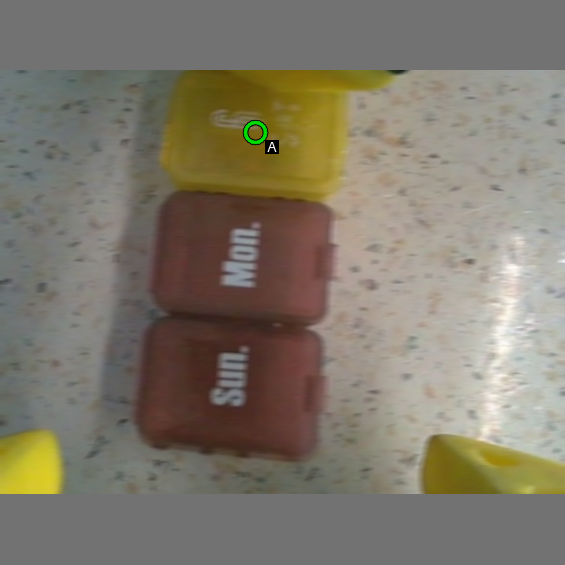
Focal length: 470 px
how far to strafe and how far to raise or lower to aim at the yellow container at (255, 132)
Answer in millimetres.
right by 3, up by 56
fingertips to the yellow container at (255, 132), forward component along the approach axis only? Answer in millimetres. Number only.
43
